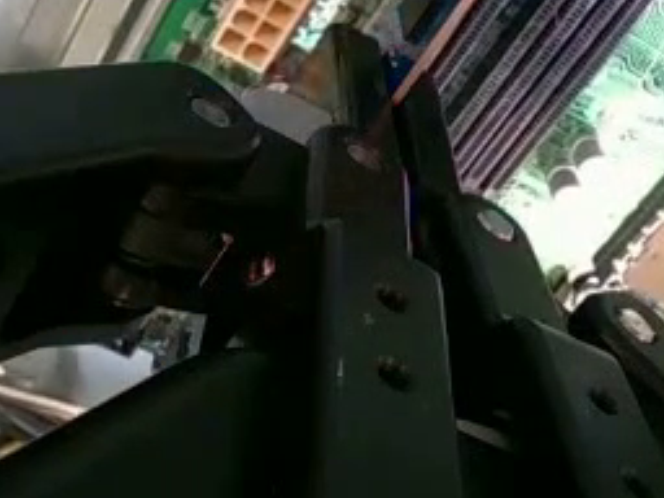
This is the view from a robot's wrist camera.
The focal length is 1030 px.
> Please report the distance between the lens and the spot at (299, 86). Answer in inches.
6.7
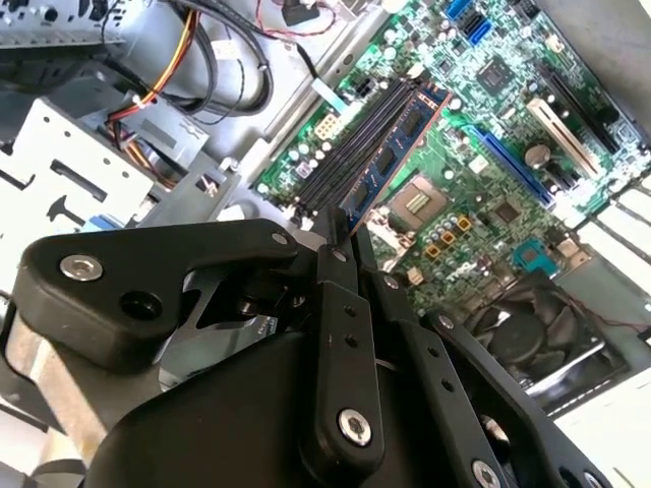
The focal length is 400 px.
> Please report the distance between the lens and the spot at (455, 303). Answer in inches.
16.0
